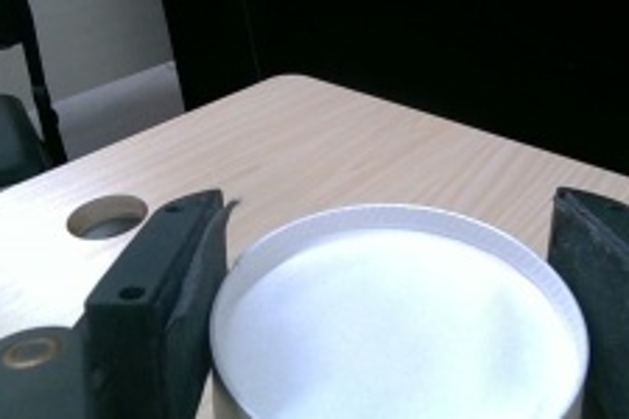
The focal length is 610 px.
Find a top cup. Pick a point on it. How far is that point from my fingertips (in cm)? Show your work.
Where the fingertips would meet: pixel (382, 236), depth: about 11.4 cm
Top cup: pixel (398, 350), depth: about 8.5 cm
Forward = object depth - fingertip depth = 8.5 - 11.4 = -2.9 cm
Right of the fingertips: about 0.0 cm
Down from the fingertips: about 1.4 cm
Straight-line distance = sqrt(forward^2 + right^2 + down^2) = sqrt((-2.9)^2 + 0.0^2 + 1.4^2) = 3.2 cm
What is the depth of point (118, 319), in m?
0.07
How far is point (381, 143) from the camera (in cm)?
45.5
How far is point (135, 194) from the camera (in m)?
0.41
